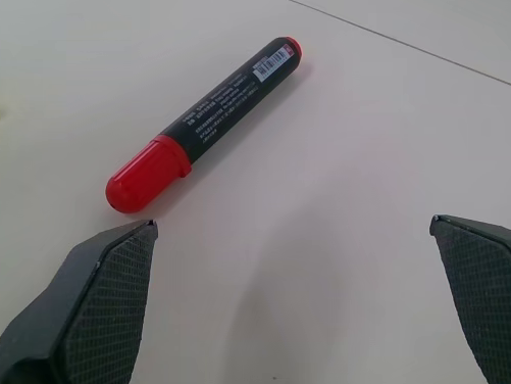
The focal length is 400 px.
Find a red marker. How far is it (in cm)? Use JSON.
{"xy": [165, 160], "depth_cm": 15.3}
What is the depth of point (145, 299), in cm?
8.9
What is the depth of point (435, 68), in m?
0.224
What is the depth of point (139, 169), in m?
0.147
